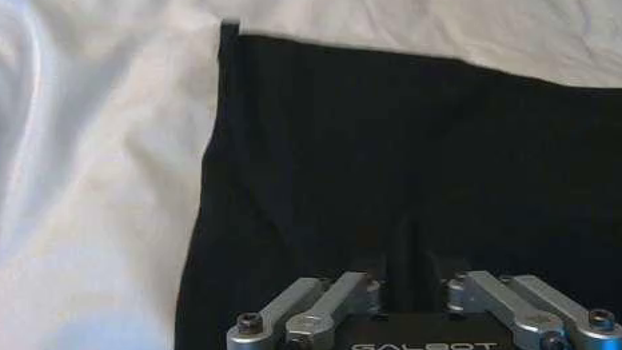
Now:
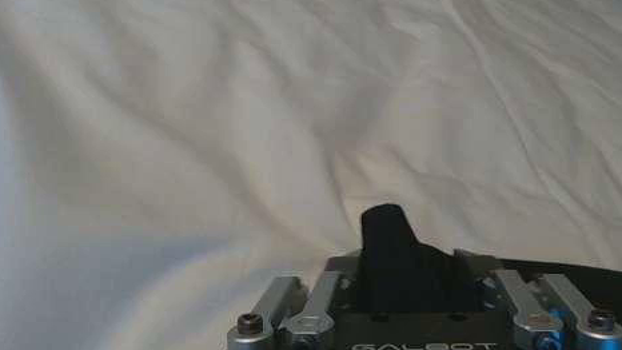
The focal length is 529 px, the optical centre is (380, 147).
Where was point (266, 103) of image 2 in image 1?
[190, 8]
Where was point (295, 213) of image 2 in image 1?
[205, 49]
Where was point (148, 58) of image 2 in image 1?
out of view
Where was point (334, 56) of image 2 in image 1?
out of view
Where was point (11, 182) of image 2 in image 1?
[50, 43]
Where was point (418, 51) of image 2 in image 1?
out of view
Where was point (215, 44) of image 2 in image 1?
out of view
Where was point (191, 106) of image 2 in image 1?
[142, 13]
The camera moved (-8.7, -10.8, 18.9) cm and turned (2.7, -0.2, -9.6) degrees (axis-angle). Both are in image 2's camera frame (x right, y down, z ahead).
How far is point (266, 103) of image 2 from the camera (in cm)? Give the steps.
In image 1: (190, 8)
Lens distortion: small
Without the rotation = (190, 8) rotated by (-2.7, 0.2, 9.6) degrees = (218, 5)
Disparity in y = 5 - 103 = -98 px
Pixels from centre = 5 - 147 = -142 px
Depth = (focal length * move down - pixels from centre * move ahead) / disparity = (529 * (-10.8) - (-142) * 18.9) / (-98) = (-5713.2 - (-2683.8)) / (-98) = -3029.4 / (-98) = 30.9 cm
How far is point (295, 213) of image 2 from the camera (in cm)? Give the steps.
In image 1: (205, 49)
Lens distortion: small
Without the rotation = (205, 49) rotated by (-2.7, 0.2, 9.6) degrees = (225, 47)
Disparity in y = 47 - 213 = -166 px
Pixels from centre = 47 - 147 = -100 px
Depth = (focal length * move down - pixels from centre * move ahead) / disparity = (529 * (-10.8) - (-100) * 18.9) / (-166) = (-5713.2 - (-1890)) / (-166) = -3823.2 / (-166) = 23.0 cm
